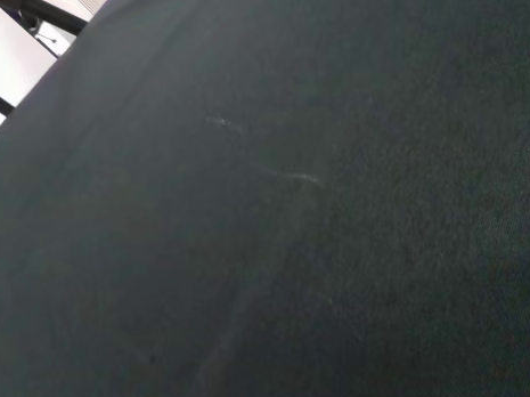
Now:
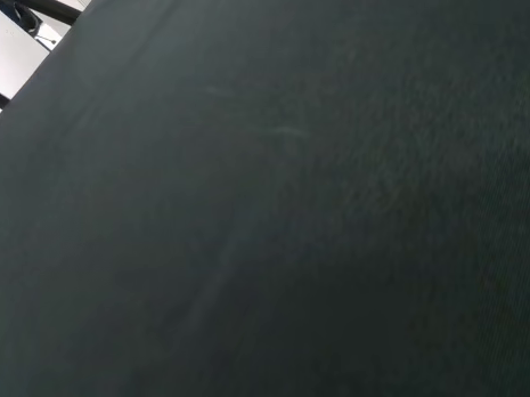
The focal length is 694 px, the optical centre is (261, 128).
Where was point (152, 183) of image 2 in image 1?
[159, 218]
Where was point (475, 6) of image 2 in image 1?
[504, 60]
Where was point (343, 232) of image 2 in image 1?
[364, 297]
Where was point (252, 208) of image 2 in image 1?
[265, 258]
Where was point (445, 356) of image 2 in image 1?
out of view
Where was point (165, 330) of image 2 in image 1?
[172, 386]
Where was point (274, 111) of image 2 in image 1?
[288, 153]
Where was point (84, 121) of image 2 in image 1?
[89, 142]
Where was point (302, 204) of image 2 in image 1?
[319, 261]
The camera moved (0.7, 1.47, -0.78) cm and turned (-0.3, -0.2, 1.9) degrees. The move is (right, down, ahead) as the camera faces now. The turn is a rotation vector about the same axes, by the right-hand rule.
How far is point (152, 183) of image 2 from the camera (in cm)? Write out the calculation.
In image 1: (159, 218)
Lens distortion: small
With the camera's turn undone = (159, 218) rotated by (0.3, 0.2, -1.9) degrees = (165, 218)
Disparity in y = 218 - 183 = 35 px
Pixels from centre = 218 - 128 = 90 px
Depth = (focal length * move down - pixels from centre * move ahead) / disparity = (694 * 1.47 - 90 * (-0.78)) / 35 = (1020.18 - (-70.2)) / 35 = 1090.38 / 35 = 31.2 cm
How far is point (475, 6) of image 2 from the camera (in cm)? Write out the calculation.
In image 1: (504, 60)
Lens distortion: small
With the camera's turn undone = (504, 60) rotated by (0.3, 0.2, -1.9) degrees = (504, 48)
Disparity in y = 48 - 6 = 42 px
Pixels from centre = 48 - 128 = -80 px
Depth = (focal length * move down - pixels from centre * move ahead) / disparity = (694 * 1.47 - (-80) * (-0.78)) / 42 = (1020.18 - 62.4) / 42 = 957.78 / 42 = 22.8 cm
